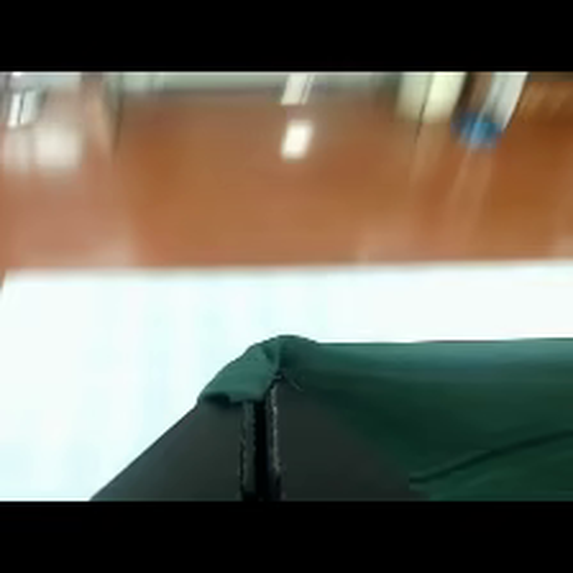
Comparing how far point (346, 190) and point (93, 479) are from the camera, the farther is point (346, 190).
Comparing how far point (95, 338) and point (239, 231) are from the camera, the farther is point (239, 231).
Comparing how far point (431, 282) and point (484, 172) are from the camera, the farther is point (484, 172).
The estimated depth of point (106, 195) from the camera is one thousand sixty-nine millimetres.
